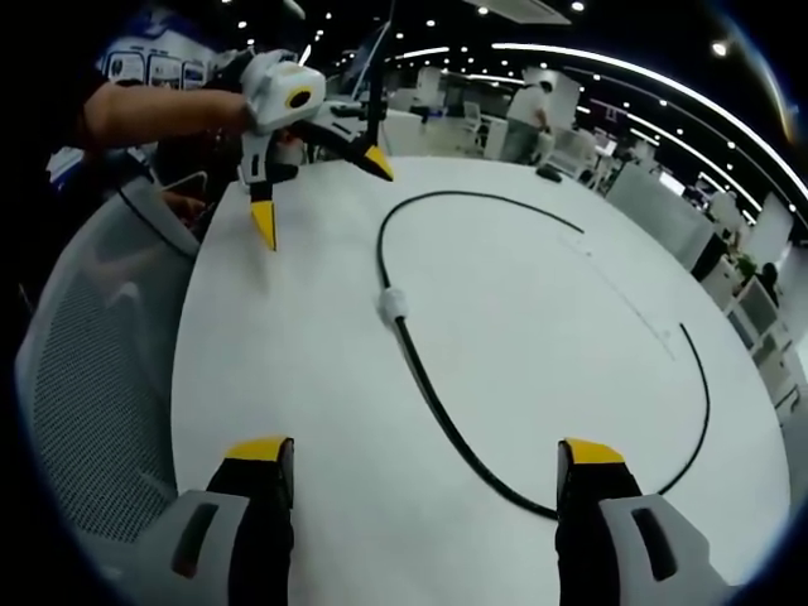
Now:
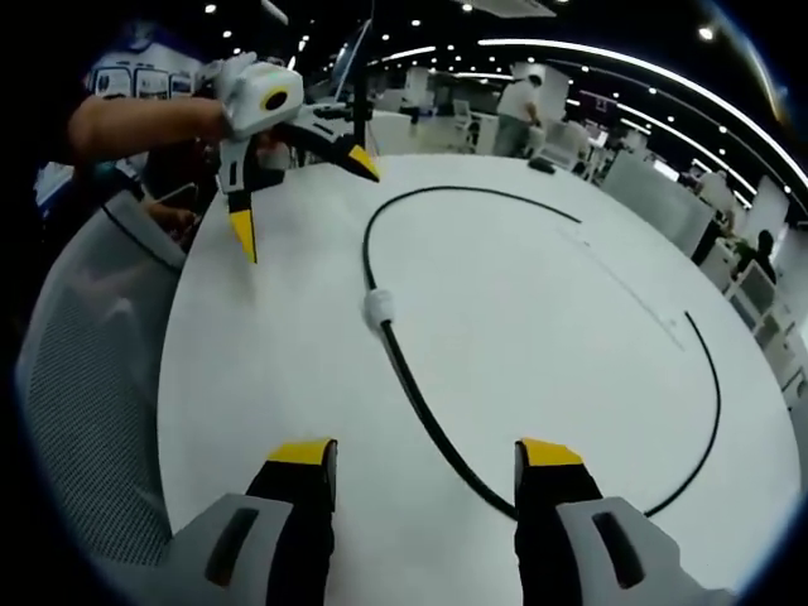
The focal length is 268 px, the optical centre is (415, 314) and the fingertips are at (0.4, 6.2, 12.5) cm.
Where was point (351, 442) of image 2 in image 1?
[358, 435]
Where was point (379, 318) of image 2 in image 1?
[394, 314]
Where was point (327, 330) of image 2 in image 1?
[343, 323]
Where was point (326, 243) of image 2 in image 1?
[338, 238]
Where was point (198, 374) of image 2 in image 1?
[212, 360]
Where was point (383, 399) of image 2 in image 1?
[395, 394]
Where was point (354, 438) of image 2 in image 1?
[361, 432]
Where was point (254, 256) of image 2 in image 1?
[274, 246]
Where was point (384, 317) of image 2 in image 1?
[398, 313]
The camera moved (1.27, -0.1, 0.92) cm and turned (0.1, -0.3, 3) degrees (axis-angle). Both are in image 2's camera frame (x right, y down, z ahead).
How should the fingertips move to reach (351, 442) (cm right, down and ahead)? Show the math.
In image 1: (358, 435)
Lens distortion: too large to triangulate
Depth ≈ 15.5 cm
Right of the camera ≈ -4.1 cm
Down from the camera ≈ 8.3 cm
Offset = (right, down, depth) − fingertips = (-4.1, 8.3, 15.5) − (0.4, 6.2, 12.5) = (-4.5, 2.1, 3.0) cm
Between the fingers? no
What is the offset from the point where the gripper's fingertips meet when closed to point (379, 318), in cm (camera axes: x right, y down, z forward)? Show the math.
In image 1: (394, 314)
Lens distortion: small
Corrected for the turn = (394, 314) rotated by (-0.1, 0.3, -3) degrees = (395, 316)
Disparity in x = 395 − 379 = 16 px
Pixels from centre = 395 − 415 = -20 px
Depth = (focal length × move right − pixels from centre × move ahead) ÷ disparity = (268 × 1.27 − (-20) × 0.92) ÷ 16 = (340.36 − (-18.4)) ÷ 16 = 358.76 ÷ 16 = 22.4 cm
Right of the camera = (x − centre x) × depth ÷ focal length = (379 − 415) × 22.4 ÷ 268 = -3.0 cm
Down from the camera = (y − centre y) × depth ÷ focal length = (318 − 314) × 22.4 ÷ 268 = 0.3 cm
Offset = (right, down, depth) − fingertips = (-3.0, 0.3, 22.4) − (0.4, 6.2, 12.5) = (-3.4, -5.9, 9.9) cm
Between the fingers? no
